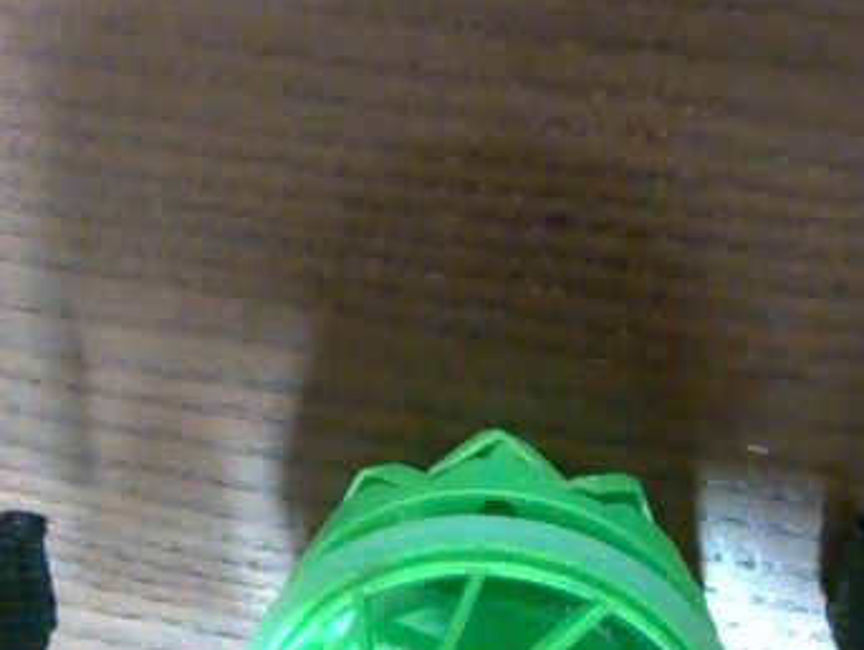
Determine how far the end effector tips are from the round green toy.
about 2.0 centimetres
